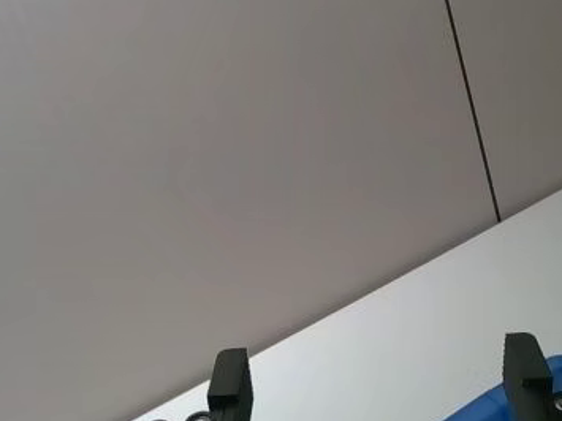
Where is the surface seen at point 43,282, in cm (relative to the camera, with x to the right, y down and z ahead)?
(-17.9, 5.3, 49.9)

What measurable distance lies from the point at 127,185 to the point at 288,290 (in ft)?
0.571

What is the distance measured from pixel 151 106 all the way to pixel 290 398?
25.2 centimetres

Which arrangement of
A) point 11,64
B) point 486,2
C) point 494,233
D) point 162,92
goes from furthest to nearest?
1. point 494,233
2. point 486,2
3. point 162,92
4. point 11,64

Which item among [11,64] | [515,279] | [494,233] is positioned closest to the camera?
[11,64]

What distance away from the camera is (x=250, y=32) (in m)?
0.511

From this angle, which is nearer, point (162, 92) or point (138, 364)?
point (162, 92)

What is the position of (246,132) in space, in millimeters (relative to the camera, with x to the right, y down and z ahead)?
(-29, -67, 529)

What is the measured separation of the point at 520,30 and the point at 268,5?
10.68 inches

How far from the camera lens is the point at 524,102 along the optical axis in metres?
0.627

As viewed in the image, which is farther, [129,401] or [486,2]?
[486,2]

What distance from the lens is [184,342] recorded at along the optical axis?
55.3 centimetres

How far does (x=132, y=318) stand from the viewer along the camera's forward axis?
1.743ft

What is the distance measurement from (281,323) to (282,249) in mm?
70

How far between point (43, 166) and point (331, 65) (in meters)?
0.247

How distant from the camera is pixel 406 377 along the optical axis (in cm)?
47.6

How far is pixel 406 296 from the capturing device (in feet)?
1.883

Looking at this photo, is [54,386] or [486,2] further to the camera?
[486,2]

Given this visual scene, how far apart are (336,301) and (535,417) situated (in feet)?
1.469

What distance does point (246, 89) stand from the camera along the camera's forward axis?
521 millimetres

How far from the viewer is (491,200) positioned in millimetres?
641

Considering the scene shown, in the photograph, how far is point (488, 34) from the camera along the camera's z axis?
23.33 inches

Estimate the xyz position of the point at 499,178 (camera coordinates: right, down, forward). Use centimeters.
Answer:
(23.0, -3.4, 63.8)
